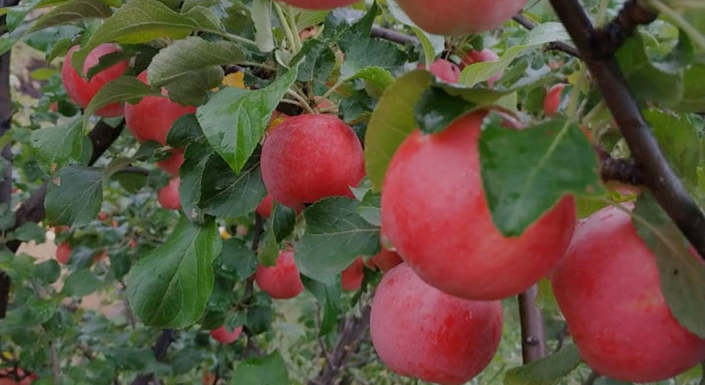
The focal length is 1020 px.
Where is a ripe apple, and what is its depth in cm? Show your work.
Position in the image: (463, 219)
Endpoints: (392, 158), (536, 281)
Size in pixels = sqrt((536 - 392)^2 + (281 - 158)^2) = 189 px
Real size ≈ 7.3 cm
Depth = focal length * real size / size in pixels = 1020 * 7.3 / 189 = 39.4 cm
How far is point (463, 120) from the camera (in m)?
0.41
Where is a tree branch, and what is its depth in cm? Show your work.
Position in the image: (531, 326)
Endpoints: (529, 287), (534, 360)
Size in pixels = sqrt((534 - 529)^2 + (360 - 287)^2) = 73 px
Real size ≈ 5.1 cm
Depth = focal length * real size / size in pixels = 1020 * 5.1 / 73 = 71.3 cm
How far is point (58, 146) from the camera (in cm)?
74.1
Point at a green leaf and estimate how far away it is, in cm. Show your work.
Position in the image: (533, 170)
Endpoints: (485, 188), (591, 147)
Size in pixels = sqrt((591 - 485)^2 + (188 - 147)^2) = 114 px
Real size ≈ 4.1 cm
Depth = focal length * real size / size in pixels = 1020 * 4.1 / 114 = 36.7 cm
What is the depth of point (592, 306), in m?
0.44
